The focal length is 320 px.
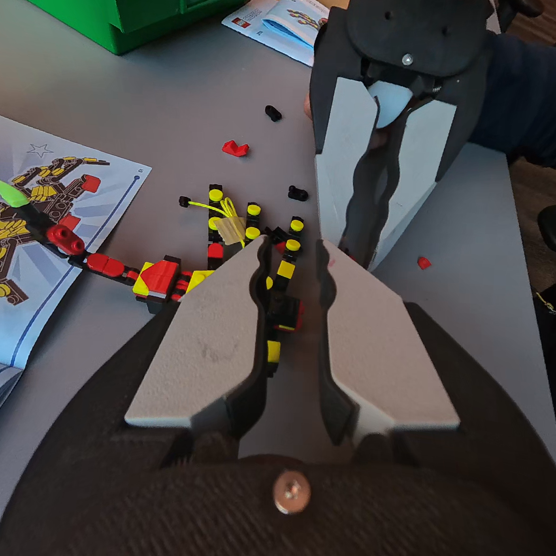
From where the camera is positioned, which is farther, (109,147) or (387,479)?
(109,147)

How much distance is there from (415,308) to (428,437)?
3.9 centimetres

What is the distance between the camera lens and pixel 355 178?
9.73 inches

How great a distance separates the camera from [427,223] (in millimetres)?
245

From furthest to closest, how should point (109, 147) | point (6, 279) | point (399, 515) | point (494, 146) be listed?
point (494, 146)
point (109, 147)
point (6, 279)
point (399, 515)

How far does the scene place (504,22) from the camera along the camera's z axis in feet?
2.735

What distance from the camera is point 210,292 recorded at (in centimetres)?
9.9

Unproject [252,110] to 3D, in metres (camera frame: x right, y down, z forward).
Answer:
(-0.020, -0.140, 0.262)

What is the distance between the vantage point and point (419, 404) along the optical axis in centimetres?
6.6

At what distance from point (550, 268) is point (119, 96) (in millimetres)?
1733

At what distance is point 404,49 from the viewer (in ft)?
0.515

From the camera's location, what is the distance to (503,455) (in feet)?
0.187

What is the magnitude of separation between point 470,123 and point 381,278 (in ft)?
0.335

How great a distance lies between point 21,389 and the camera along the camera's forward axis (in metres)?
0.142

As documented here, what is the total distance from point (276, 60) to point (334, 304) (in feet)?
1.012

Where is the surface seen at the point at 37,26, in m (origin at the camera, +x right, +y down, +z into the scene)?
(-0.184, -0.194, 0.250)

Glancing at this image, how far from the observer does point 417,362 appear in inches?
2.94

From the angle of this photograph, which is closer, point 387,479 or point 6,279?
point 387,479

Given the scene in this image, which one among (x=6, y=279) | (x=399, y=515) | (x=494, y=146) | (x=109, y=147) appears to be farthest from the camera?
(x=494, y=146)

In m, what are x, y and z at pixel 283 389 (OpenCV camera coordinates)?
(0.004, 0.056, 0.164)

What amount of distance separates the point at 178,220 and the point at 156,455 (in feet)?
0.517

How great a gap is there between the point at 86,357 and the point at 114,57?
23.9 centimetres
